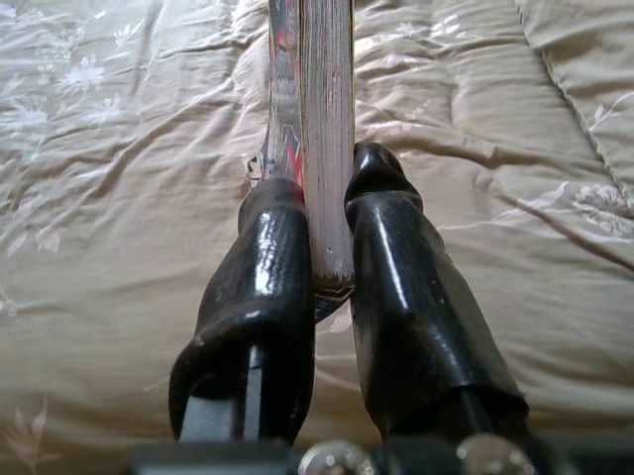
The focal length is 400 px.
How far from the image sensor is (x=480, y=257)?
0.362 m

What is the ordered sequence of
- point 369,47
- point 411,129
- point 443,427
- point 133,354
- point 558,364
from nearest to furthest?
point 443,427
point 558,364
point 133,354
point 411,129
point 369,47

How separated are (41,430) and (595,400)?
0.473 meters

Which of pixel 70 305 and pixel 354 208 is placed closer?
pixel 354 208

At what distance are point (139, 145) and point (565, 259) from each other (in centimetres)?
49.4

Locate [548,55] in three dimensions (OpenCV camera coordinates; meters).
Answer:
(0.270, -0.206, 0.448)

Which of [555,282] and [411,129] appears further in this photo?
[411,129]

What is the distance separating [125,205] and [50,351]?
0.560ft

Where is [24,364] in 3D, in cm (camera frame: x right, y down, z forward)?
(-27.7, 12.5, 37.7)

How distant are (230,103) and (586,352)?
475mm

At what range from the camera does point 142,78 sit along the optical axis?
57.8 centimetres

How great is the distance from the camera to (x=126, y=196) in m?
0.465

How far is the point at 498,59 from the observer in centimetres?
50.2

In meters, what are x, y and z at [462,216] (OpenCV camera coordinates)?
(0.147, -0.018, 0.389)

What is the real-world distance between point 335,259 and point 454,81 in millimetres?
493

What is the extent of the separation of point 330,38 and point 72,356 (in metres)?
0.405

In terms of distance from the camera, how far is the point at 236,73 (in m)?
0.555

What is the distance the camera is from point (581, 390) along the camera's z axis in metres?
0.305

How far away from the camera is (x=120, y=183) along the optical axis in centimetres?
47.6

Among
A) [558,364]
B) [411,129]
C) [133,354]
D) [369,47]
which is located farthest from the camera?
[369,47]

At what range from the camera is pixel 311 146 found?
0.081 metres

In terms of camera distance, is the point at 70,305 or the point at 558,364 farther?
the point at 70,305

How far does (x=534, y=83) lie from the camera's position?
46.8 cm
